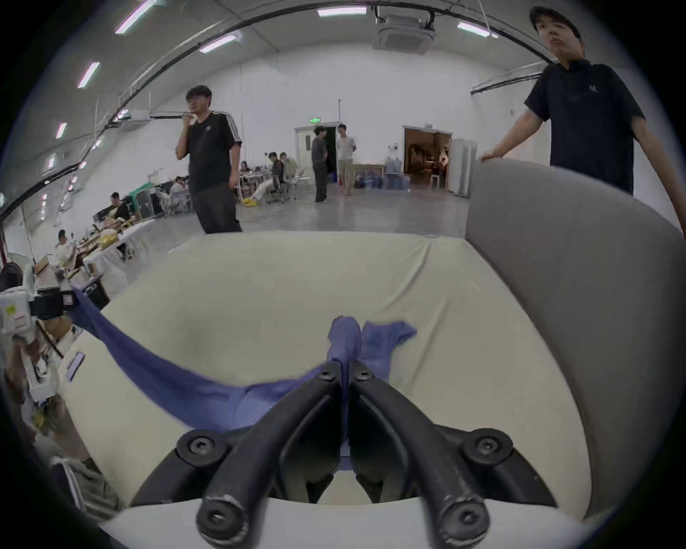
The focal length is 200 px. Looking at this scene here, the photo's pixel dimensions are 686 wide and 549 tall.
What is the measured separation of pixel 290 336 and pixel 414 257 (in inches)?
25.44

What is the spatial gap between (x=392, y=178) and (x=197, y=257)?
5.67 metres

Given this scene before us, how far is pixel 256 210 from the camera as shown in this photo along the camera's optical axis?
4004 mm

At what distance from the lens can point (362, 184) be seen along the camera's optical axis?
5752 mm

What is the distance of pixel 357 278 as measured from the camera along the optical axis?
2.521ft

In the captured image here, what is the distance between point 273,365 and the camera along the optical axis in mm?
452

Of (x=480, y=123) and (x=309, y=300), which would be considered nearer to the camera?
(x=309, y=300)

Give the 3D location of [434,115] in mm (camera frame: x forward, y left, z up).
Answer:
(4741, -2935, 5095)

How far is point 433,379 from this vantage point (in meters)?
0.40

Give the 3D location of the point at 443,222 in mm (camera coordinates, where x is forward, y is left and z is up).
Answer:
(3108, -1709, 884)

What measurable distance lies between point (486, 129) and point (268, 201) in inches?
291.43

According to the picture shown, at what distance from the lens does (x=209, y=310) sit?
623 millimetres

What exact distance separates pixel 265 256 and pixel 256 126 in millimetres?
7235

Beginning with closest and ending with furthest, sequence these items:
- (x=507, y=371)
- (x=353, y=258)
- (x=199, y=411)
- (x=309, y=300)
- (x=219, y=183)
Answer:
(x=199, y=411) < (x=507, y=371) < (x=309, y=300) < (x=353, y=258) < (x=219, y=183)

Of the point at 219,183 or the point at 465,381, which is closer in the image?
the point at 465,381

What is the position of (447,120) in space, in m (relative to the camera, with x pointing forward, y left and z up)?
(4.742, -3.385, 4.993)

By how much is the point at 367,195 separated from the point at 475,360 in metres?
5.06

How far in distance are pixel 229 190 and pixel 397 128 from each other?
6121mm

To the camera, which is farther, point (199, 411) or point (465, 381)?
point (465, 381)

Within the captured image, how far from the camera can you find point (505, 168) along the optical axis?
0.59 metres

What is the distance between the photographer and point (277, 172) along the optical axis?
405.2 cm

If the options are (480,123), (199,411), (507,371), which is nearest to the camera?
(199,411)

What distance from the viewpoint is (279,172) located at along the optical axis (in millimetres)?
4045
